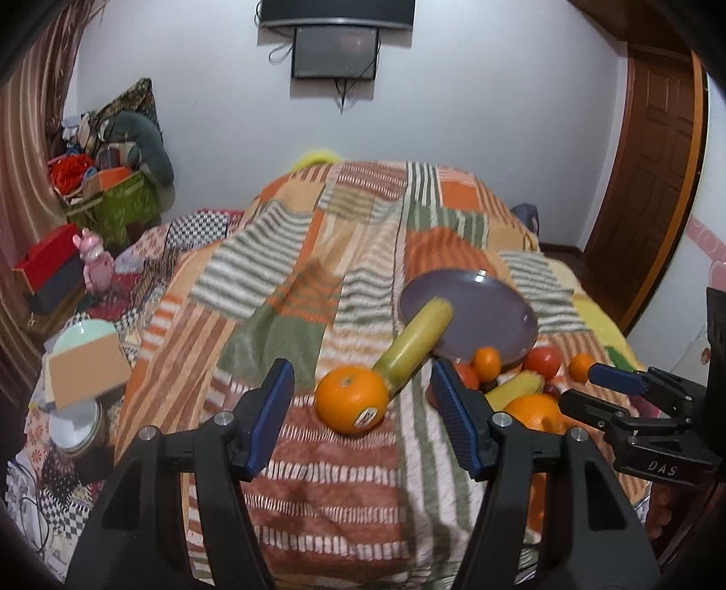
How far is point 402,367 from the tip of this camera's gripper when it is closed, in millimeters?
135

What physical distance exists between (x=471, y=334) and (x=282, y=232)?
14.27 inches

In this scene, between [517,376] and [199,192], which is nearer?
[517,376]

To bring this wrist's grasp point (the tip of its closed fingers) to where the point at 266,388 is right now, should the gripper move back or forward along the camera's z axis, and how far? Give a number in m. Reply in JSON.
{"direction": "back", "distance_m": 0.039}

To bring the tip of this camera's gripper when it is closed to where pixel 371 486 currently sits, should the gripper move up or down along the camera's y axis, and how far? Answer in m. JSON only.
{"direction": "down", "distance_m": 0.109}

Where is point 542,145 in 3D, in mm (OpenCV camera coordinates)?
(1149, -941, 1333)

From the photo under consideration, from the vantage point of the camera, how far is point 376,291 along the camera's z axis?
39.2cm

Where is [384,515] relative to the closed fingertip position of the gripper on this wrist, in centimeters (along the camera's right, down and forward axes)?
(1.5, 12.1, 1.8)

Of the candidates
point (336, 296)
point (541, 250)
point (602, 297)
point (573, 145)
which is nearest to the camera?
point (336, 296)

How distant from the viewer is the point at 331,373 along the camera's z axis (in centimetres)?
23.5

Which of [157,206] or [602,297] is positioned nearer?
[157,206]

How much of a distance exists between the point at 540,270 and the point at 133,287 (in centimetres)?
101.7

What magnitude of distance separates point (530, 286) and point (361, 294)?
0.992 ft

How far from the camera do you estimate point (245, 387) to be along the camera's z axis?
0.811 ft

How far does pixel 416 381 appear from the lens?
10.70 inches

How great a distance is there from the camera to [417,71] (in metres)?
1.063

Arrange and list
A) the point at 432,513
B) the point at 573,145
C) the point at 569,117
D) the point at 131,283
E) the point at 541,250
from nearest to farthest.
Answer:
the point at 432,513 < the point at 131,283 < the point at 569,117 < the point at 573,145 < the point at 541,250

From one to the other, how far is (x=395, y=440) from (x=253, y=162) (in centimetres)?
147.7

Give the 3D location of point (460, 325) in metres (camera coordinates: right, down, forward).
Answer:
(0.126, 0.043, 0.346)

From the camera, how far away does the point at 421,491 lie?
16.8 cm

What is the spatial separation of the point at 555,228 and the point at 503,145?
859mm

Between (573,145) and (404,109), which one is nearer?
(404,109)

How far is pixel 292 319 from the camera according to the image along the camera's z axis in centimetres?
32.4

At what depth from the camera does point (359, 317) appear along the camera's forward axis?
352mm

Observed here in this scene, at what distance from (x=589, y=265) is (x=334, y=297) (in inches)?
92.42

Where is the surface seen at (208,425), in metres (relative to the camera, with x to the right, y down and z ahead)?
(-0.046, 0.040, 0.067)

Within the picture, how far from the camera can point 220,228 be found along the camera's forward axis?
0.797 metres
